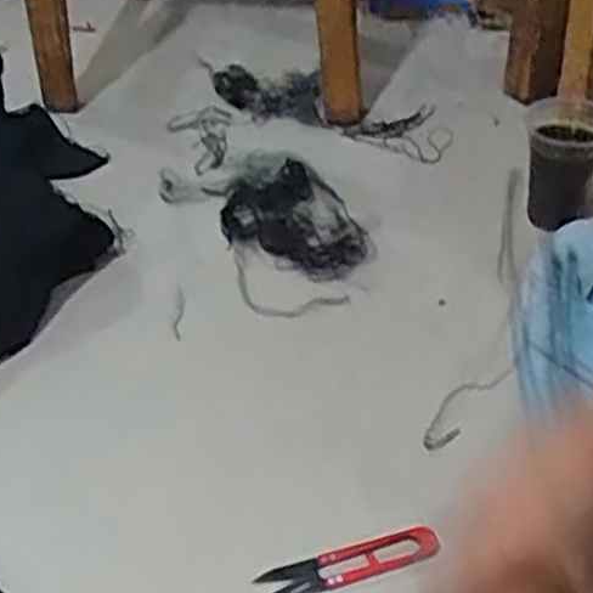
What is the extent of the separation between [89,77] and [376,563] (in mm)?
667

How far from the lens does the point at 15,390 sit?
0.668 meters

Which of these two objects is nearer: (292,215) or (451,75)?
(292,215)

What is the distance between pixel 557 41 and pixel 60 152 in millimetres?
478

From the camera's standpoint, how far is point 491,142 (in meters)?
0.913

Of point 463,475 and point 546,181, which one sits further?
point 546,181

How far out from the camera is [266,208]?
0.795 m

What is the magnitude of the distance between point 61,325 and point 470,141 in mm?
438

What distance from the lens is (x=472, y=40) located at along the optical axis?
1.073m

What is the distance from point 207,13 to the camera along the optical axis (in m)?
1.199

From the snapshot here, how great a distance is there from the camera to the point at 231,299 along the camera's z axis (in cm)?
74.4

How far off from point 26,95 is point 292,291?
15.62 inches

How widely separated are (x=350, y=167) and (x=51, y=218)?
266 mm

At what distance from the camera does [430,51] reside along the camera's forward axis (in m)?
1.057

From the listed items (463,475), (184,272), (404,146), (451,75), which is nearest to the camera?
(463,475)

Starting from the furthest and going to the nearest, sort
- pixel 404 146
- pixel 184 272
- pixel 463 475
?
1. pixel 404 146
2. pixel 184 272
3. pixel 463 475

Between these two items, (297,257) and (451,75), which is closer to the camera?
(297,257)

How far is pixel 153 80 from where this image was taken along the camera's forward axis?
0.982 meters

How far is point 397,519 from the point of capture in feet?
1.811

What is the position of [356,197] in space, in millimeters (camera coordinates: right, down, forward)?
(53, -86, 825)

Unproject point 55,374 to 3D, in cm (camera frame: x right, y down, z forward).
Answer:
(-17.2, 5.6, 68.0)

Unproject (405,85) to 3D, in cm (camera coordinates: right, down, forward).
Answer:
(11.4, -21.9, 99.2)

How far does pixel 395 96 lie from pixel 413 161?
11.3 centimetres
